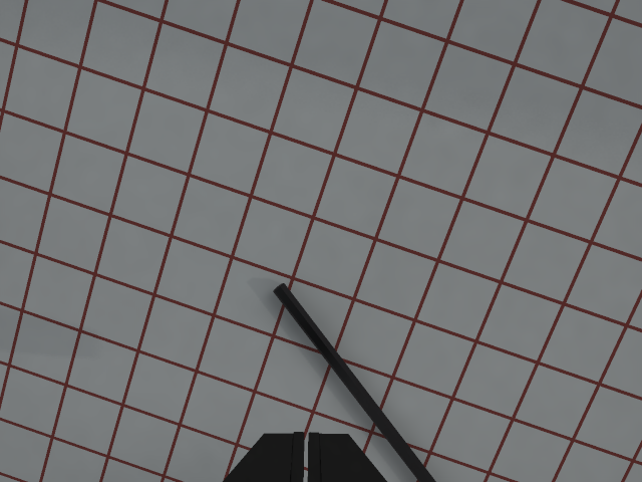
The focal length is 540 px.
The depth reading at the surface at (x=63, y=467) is 15.4 centimetres.
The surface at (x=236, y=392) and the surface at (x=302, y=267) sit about 3.9 centimetres from each other.
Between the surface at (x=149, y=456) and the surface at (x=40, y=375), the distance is 3.7 centimetres.
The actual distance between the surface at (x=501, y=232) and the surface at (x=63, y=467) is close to 13.6 centimetres.
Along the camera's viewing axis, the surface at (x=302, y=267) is 13.9 centimetres out.
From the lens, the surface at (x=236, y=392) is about 14.6 centimetres away.
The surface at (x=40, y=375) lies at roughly 14.9 centimetres from the camera.
